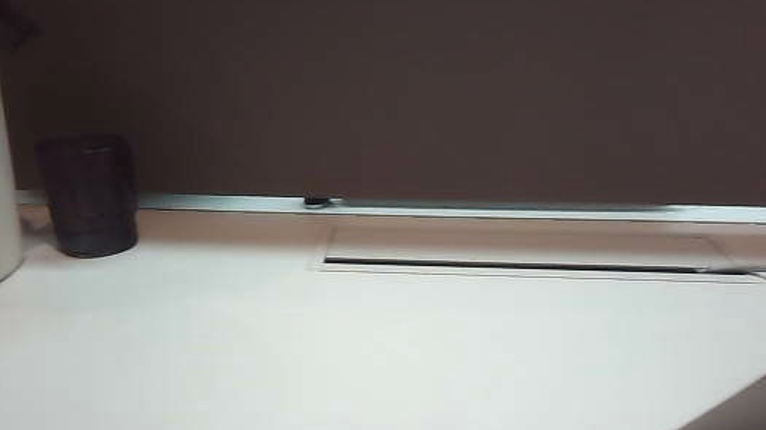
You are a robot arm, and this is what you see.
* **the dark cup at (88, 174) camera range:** 58.3 centimeters
